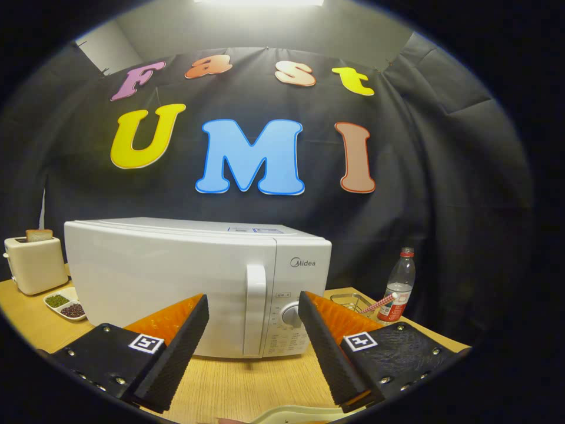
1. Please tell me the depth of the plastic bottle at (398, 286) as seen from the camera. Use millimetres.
305 millimeters
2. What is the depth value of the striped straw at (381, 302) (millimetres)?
261 millimeters
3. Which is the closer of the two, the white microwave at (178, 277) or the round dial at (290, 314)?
The white microwave
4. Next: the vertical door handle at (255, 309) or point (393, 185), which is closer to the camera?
The vertical door handle at (255, 309)
